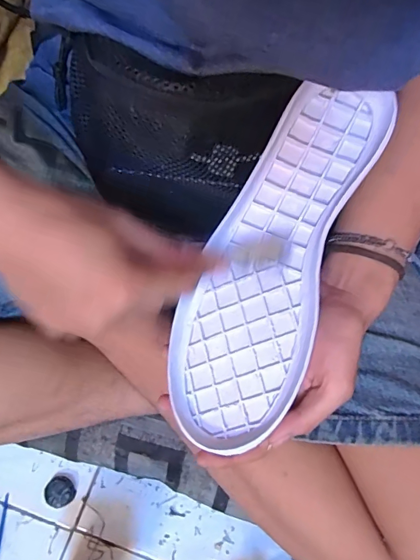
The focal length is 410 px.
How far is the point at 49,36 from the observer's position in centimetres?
36.0

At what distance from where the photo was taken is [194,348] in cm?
30.5

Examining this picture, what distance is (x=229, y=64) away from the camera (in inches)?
10.61

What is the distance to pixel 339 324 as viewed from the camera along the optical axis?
10.89 inches

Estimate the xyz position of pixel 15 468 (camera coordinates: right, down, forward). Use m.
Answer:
(-0.218, 0.212, 0.430)

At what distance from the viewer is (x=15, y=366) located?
33.7cm

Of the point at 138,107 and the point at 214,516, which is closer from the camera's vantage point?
the point at 138,107

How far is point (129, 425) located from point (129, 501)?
0.304ft

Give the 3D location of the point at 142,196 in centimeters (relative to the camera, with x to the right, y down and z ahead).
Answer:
(-6.0, -7.2, 36.2)

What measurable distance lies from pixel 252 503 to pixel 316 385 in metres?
0.116

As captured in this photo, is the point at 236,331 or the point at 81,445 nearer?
the point at 236,331

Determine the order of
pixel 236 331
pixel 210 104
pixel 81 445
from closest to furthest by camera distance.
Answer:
pixel 210 104
pixel 236 331
pixel 81 445

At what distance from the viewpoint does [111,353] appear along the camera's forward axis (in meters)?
0.379

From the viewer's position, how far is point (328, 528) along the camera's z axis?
26.8 centimetres

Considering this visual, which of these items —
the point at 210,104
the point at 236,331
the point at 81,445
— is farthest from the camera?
the point at 81,445

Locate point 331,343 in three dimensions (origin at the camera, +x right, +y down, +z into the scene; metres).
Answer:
(0.080, 0.043, 0.269)

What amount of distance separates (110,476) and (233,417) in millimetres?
237

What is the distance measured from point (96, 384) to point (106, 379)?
0.40 inches

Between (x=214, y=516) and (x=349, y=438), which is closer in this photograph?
(x=349, y=438)

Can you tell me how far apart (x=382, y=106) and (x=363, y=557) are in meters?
0.306

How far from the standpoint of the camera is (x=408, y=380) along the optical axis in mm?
296

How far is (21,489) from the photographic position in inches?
16.73

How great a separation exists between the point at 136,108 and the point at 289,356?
7.71 inches
